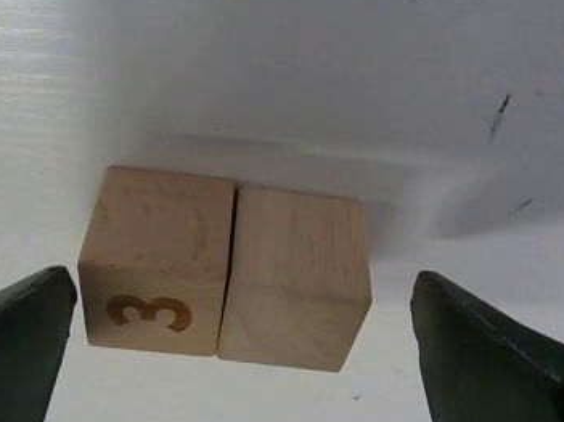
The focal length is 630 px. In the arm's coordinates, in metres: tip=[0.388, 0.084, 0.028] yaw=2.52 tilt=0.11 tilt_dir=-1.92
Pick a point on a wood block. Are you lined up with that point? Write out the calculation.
Wood block: pixel (298, 305)
Where the gripper would land: (239, 283)
Gap right in the image ≈ 0.014 m
Gap up in the image ≈ 0.011 m (measured parallel to the ground, though from here the point appears below the landing spot)
Image right, in the arm's axes = (cos(yaw), sin(yaw)) = (cos(2.52), sin(2.52)) = (-0.813, 0.582)
Image up, in the arm's axes = (-sin(yaw), cos(yaw)) = (-0.582, -0.813)
Move = gap right * image right + gap up * image up = 0.014 * (-0.813, 0.582) + 0.011 * (-0.582, -0.813) = (-0.018, -0.001) m
New position = tip + move = (0.388, 0.084) + (-0.018, -0.001) = (0.370, 0.083) m
Distance to move = sqrt((-0.018)^2 + (-0.001)^2) = 0.018 m
Lined up (within 0.02 m)? 0.018 < 0.02, so yes
